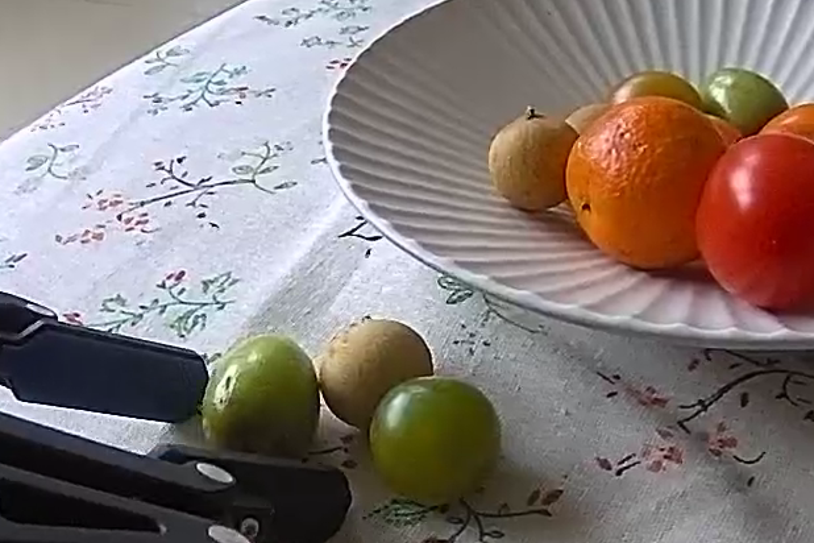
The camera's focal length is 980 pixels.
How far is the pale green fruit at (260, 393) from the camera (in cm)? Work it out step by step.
True span ~ 2.5 cm
Edge pixels: (207, 386), (321, 401)
Span in pixels = sqrt((321 - 207)**2 + (401 - 386)**2) = 115 px
Depth = focal length * true span / span in pixels = 980 * 2.5 / 115 = 21.3 cm
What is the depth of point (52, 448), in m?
0.14
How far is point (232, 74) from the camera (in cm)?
36.6
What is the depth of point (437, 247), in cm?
20.6
